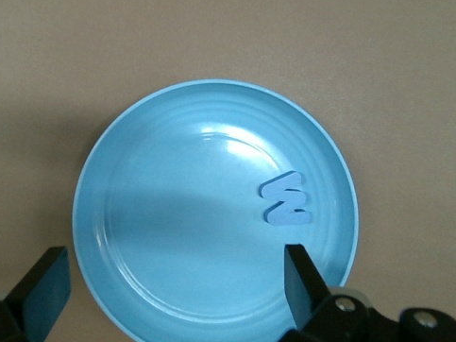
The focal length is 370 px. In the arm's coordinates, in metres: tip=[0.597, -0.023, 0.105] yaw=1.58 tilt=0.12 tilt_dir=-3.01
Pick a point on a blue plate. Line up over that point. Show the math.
Blue plate: at (180, 191)
Where the gripper would land: (187, 198)
Error right in the image ≈ -0.005 m
Error up in the image ≈ 0.006 m
Image right, in the arm's axes = (cos(yaw), sin(yaw)) = (cos(1.58), sin(1.58)) = (-0.009, 1.000)
Image up, in the arm's axes = (-sin(yaw), cos(yaw)) = (-1.000, -0.009)
Move = error right · image right + error up · image up = -0.005 · (-0.009, 1.000) + 0.006 · (-1.000, -0.009) = (-0.006, -0.005) m
Target = tip + move = (0.597, -0.023) + (-0.006, -0.005) = (0.591, -0.028) m
Length of the move = √((-0.006)² + (-0.005)²) = 0.008 m
Lined up before the move (within 0.02 m)? 0.008 < 0.02, so yes
